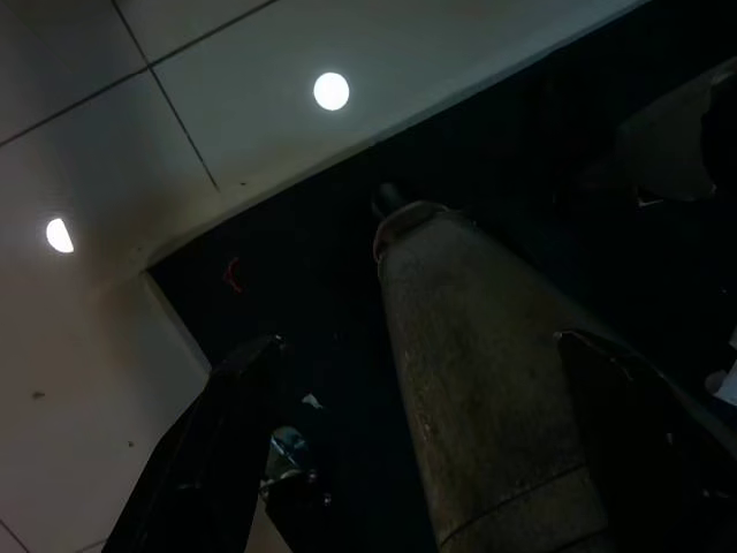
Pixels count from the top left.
The spot at (696, 126) and the dark mat @ (299, 311): which of them is farther from the lens?
[A] the spot at (696, 126) [B] the dark mat @ (299, 311)
[B]
Next, the distance between the spot at (457, 88) and the dark mat @ (299, 311).
[A] 38.2cm [B] 67.2cm
[A]
Can you tell how far the spot at (320, 99) is from the camera?
[A] 63.0cm [B] 130.2cm [C] 30.4cm [D] 269.2cm
[A]
What distance separates the spot at (501, 197) from the camera?
[A] 65.9cm [B] 114.4cm
[A]
